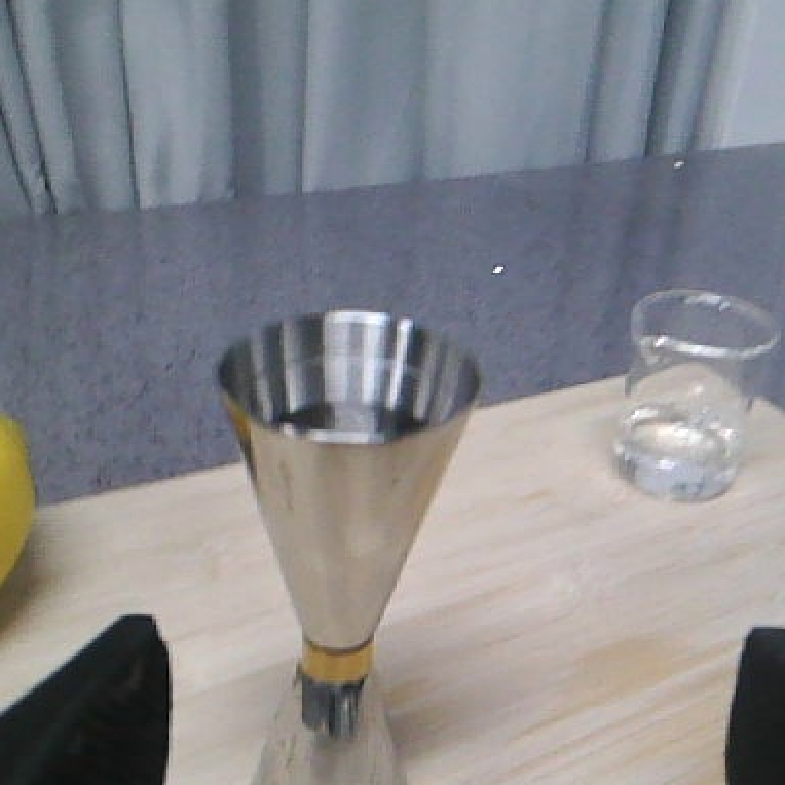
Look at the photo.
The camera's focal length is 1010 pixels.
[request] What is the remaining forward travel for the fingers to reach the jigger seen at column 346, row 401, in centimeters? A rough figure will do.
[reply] 8 centimeters
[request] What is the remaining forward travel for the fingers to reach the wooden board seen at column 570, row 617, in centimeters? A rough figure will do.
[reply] 16 centimeters
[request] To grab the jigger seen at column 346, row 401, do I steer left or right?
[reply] left
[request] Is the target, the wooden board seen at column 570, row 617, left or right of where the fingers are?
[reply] right
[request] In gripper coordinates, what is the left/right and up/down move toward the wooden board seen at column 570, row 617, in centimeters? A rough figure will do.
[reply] 4 centimeters to the right; 10 centimeters down
